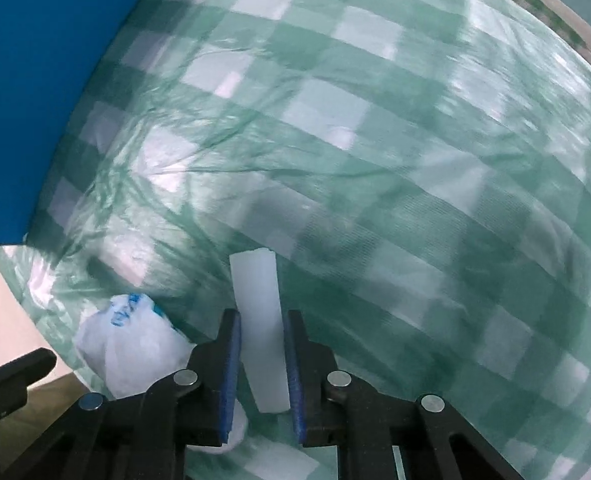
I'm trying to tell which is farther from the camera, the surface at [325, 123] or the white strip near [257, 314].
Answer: the surface at [325, 123]
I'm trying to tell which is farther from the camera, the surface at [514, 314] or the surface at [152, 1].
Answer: the surface at [152, 1]
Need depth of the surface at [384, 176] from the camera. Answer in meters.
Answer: 0.130 metres
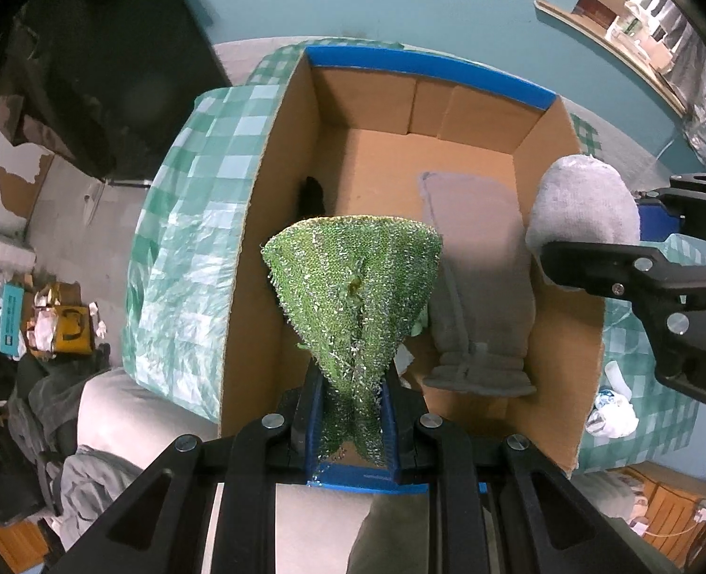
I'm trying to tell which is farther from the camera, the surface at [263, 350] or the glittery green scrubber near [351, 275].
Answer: the surface at [263, 350]
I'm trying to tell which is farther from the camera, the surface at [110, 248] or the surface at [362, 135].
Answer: the surface at [110, 248]
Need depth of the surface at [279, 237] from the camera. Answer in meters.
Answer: 0.110 metres
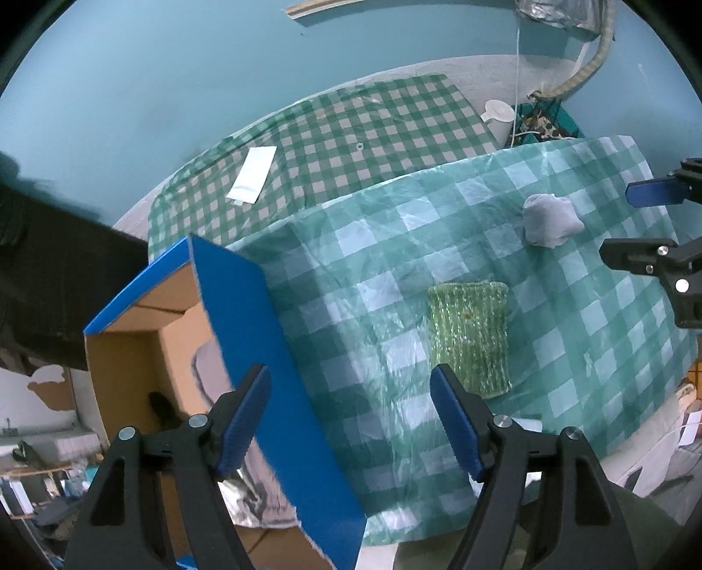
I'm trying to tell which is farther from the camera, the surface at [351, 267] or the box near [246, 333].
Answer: the surface at [351, 267]
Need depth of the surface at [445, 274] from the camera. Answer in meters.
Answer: 0.244 metres
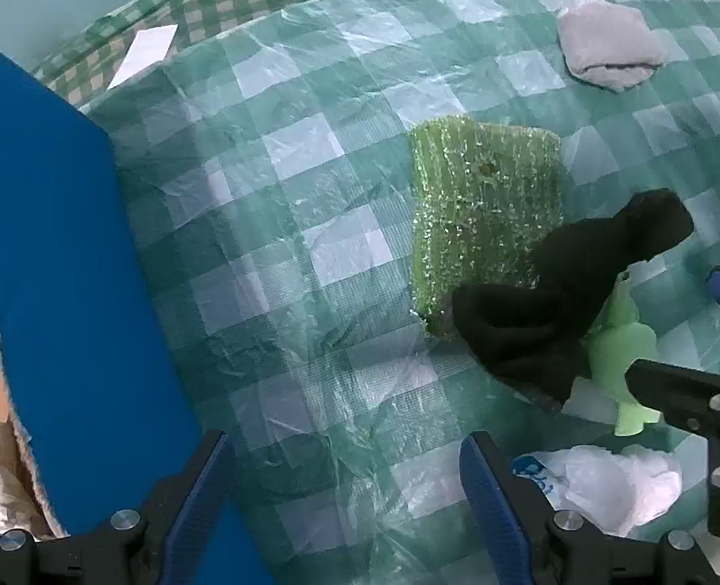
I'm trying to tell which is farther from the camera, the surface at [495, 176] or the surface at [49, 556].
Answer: the surface at [495, 176]
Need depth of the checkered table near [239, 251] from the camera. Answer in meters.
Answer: 0.200 metres
